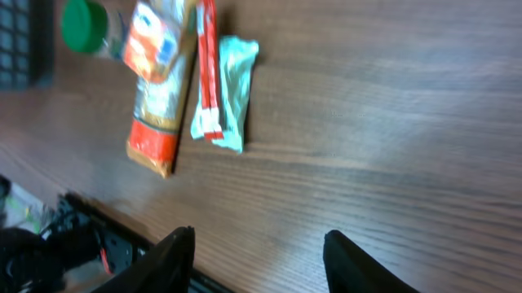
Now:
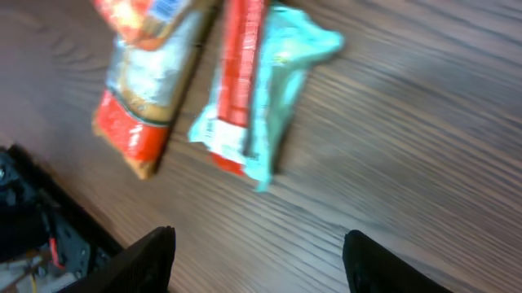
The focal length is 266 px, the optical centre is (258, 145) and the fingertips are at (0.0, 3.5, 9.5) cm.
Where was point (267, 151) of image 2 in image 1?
[236, 122]
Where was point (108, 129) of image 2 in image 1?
[138, 146]
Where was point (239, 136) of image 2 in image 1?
[218, 116]
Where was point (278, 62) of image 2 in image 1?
[228, 67]
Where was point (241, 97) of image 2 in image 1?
[213, 92]
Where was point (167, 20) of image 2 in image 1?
[166, 63]
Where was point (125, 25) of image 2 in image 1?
[142, 69]
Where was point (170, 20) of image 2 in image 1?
[168, 62]
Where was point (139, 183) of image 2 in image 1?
[163, 186]
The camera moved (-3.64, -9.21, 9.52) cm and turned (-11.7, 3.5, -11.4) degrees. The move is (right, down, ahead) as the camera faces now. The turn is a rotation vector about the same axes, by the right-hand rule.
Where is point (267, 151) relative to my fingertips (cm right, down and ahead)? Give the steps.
Same point in image 1: (236, 122)
Lens distortion: small
Without the rotation = (236, 122) rotated by (11.7, -3.5, 11.4) degrees = (229, 60)
Shift in y = 60 - 151 = -91 px
Pixels from centre = 60 - 145 = -85 px
Depth = (focal length × move down - pixels from centre × move ahead) / shift = (266 × (-9.21) - (-85) × 9.52) / (-91) = (-2449.86 - (-809.2)) / (-91) = -1640.66 / (-91) = 18.0 cm
Right of the camera = (x - centre x) × depth / focal length = (267 - 258) × 18.0 / 266 = 0.6 cm
Down from the camera = (y - centre y) × depth / focal length = (151 - 145) × 18.0 / 266 = 0.4 cm
Offset = (right, down, depth) - fingertips = (0.6, 0.4, 18.0) - (0.0, 3.5, 9.5) = (0.6, -3.1, 8.5) cm
Would closing now pinch that exact spot? no
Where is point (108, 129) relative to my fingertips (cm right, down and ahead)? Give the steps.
Same point in image 1: (138, 146)
Lens distortion: small
Without the rotation = (138, 146) rotated by (11.7, -3.5, 11.4) degrees = (122, 63)
Shift in y = 63 - 129 = -66 px
Pixels from centre = 63 - 145 = -82 px
Depth = (focal length × move down - pixels from centre × move ahead) / shift = (266 × (-9.21) - (-82) × 9.52) / (-66) = (-2449.86 - (-780.64)) / (-66) = -1669.22 / (-66) = 25.3 cm
Right of the camera ≈ -14.4 cm
Down from the camera ≈ -1.6 cm
Offset = (right, down, depth) - fingertips = (-14.4, -1.6, 25.3) - (0.0, 3.5, 9.5) = (-14.4, -5.1, 15.8) cm
Would closing now pinch that exact spot? no
